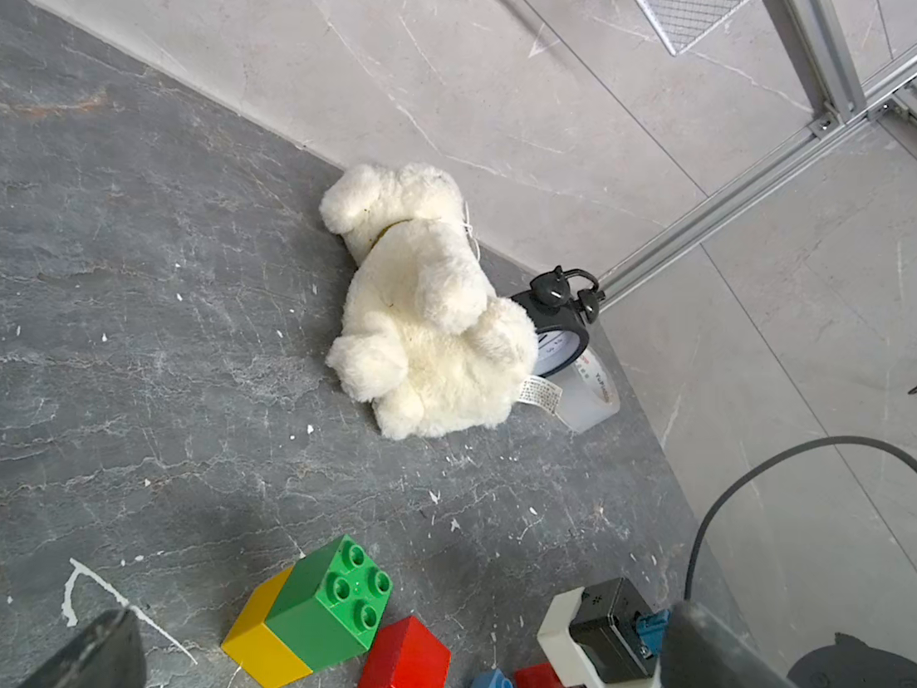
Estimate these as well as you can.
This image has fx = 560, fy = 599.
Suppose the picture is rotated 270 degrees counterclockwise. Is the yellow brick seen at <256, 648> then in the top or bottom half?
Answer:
top
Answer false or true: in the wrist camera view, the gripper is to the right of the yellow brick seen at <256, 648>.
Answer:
true
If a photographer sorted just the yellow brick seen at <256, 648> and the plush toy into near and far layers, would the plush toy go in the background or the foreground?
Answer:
the background
